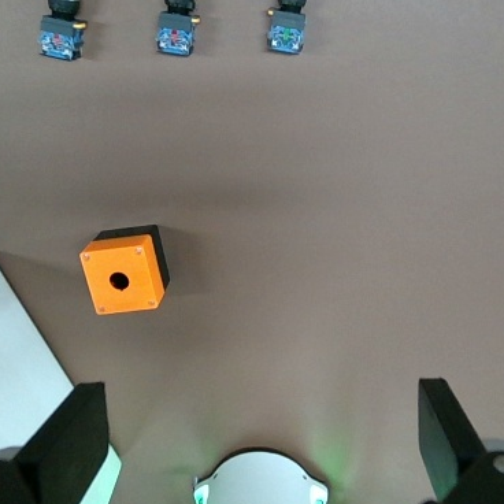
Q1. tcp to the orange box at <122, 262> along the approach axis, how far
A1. Around 40.6cm forward.

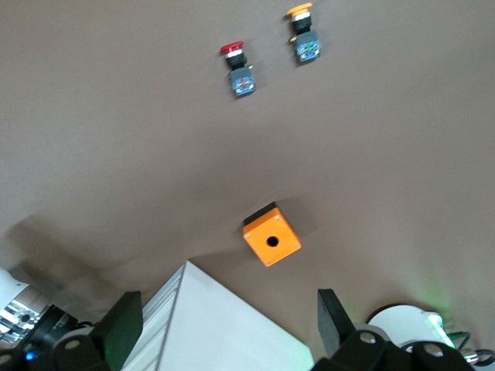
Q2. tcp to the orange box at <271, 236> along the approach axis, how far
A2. Around 34.4cm forward.

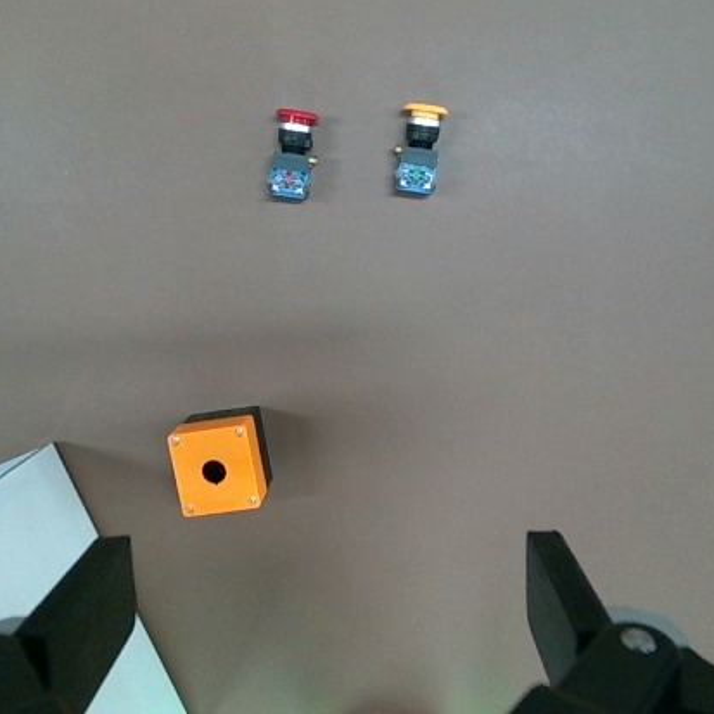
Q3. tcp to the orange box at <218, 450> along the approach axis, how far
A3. Around 41.4cm forward.

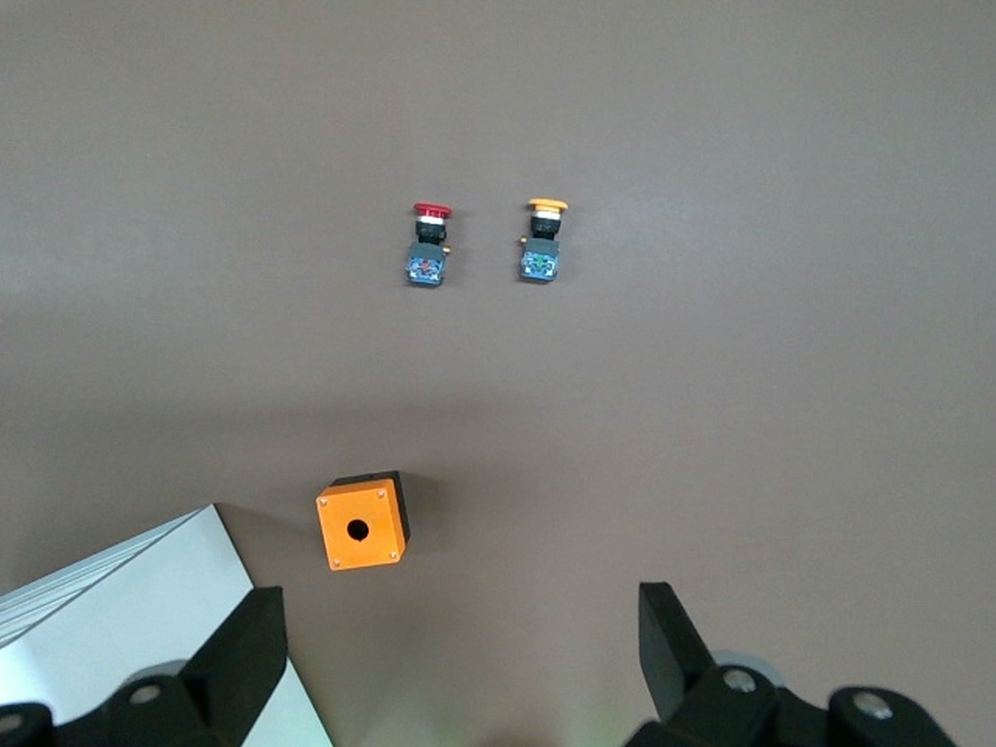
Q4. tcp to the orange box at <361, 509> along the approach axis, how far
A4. Around 41.5cm forward.

